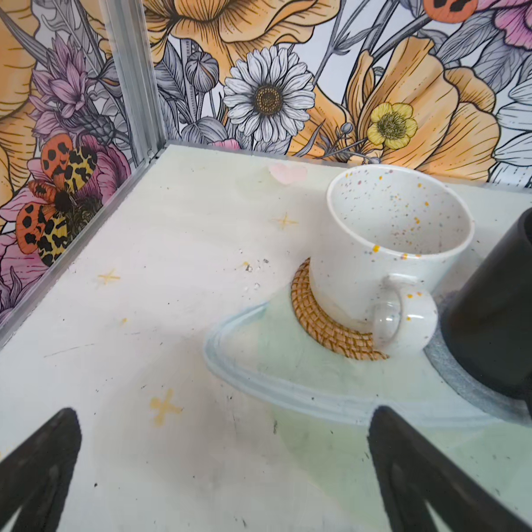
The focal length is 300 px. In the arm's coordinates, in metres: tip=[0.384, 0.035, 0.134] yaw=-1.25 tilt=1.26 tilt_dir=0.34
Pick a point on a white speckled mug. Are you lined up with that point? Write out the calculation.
White speckled mug: at (354, 275)
Where the gripper would land if lowered straight down: (230, 500)
Gap right in the image ≈ 0.083 m
Gap up in the image ≈ 0.096 m
Image right, in the arm's axes = (cos(yaw), sin(yaw)) = (cos(-1.25), sin(-1.25)) = (0.315, -0.949)
Image up, in the arm's axes = (-sin(yaw), cos(yaw)) = (0.949, 0.315)
Move = gap right * image right + gap up * image up = 0.083 * (0.315, -0.949) + 0.096 * (0.949, 0.315) = (0.117, -0.049) m
Goal = tip + move = (0.384, 0.035) + (0.117, -0.049) = (0.501, -0.014) m
Length of the move = sqrt(0.117^2 + (-0.049)^2) = 0.127 m
Lined up (within 0.02 m)? 0.127 >= 0.02, so no
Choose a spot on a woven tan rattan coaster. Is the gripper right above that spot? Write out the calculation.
Woven tan rattan coaster: at (322, 322)
Where the gripper would land if lowered straight down: (230, 500)
Gap right in the image ≈ 0.078 m
Gap up in the image ≈ 0.107 m
Image right, in the arm's axes = (cos(yaw), sin(yaw)) = (cos(-1.25), sin(-1.25)) = (0.315, -0.949)
Image up, in the arm's axes = (-sin(yaw), cos(yaw)) = (0.949, 0.315)
Move = gap right * image right + gap up * image up = 0.078 * (0.315, -0.949) + 0.107 * (0.949, 0.315) = (0.126, -0.040) m
Goal = tip + move = (0.384, 0.035) + (0.126, -0.040) = (0.510, -0.005) m
Length of the move = sqrt(0.126^2 + (-0.040)^2) = 0.132 m
Lined up (within 0.02 m)? 0.132 >= 0.02, so no
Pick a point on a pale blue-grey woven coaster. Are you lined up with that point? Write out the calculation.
Pale blue-grey woven coaster: at (456, 373)
Where the gripper would land if lowered straight down: (230, 500)
Gap right in the image ≈ 0.169 m
Gap up in the image ≈ 0.067 m
Image right, in the arm's axes = (cos(yaw), sin(yaw)) = (cos(-1.25), sin(-1.25)) = (0.315, -0.949)
Image up, in the arm's axes = (-sin(yaw), cos(yaw)) = (0.949, 0.315)
Move = gap right * image right + gap up * image up = 0.169 * (0.315, -0.949) + 0.067 * (0.949, 0.315) = (0.117, -0.139) m
Goal = tip + move = (0.384, 0.035) + (0.117, -0.139) = (0.501, -0.104) m
Length of the move = sqrt(0.117^2 + (-0.139)^2) = 0.182 m
Lined up (within 0.02 m)? 0.182 >= 0.02, so no
